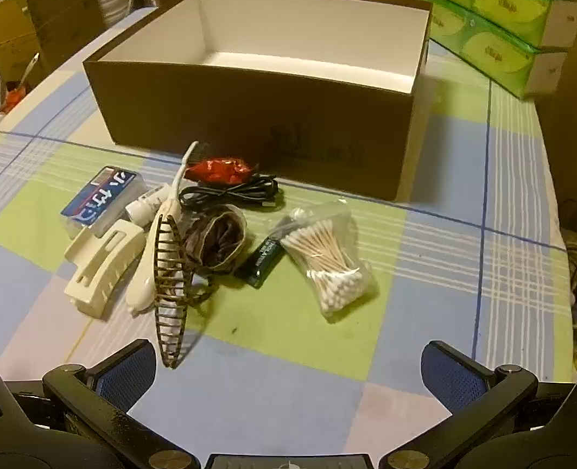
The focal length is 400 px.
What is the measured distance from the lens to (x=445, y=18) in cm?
50.6

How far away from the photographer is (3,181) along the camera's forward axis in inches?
16.36

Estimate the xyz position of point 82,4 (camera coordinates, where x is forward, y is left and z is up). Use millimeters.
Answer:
(1119, 715, 808)

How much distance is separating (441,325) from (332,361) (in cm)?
8.6

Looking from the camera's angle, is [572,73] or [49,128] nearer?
[49,128]

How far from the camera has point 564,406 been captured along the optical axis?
0.207 ft

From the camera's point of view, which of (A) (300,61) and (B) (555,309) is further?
(A) (300,61)

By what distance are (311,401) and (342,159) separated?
195mm

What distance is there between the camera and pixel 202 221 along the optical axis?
0.298 metres

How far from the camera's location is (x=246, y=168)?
351 millimetres

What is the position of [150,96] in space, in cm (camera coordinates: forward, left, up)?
(35.9, 13.2, 13.3)

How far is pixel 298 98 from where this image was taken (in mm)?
304

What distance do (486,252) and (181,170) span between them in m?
0.277

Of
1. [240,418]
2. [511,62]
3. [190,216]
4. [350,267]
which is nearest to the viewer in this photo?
[240,418]

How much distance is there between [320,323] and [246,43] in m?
0.391

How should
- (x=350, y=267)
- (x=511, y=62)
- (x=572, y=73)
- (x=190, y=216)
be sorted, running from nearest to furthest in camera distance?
(x=350, y=267)
(x=190, y=216)
(x=511, y=62)
(x=572, y=73)

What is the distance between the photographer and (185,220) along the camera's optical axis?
0.348 m

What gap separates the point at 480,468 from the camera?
0.170 feet

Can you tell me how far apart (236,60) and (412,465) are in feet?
1.784

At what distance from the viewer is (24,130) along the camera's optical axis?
48.3 centimetres

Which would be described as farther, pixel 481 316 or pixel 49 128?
pixel 49 128

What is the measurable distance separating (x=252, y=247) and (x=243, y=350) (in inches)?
3.59

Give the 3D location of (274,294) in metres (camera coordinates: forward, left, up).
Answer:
(0.304, 0.010, -0.045)
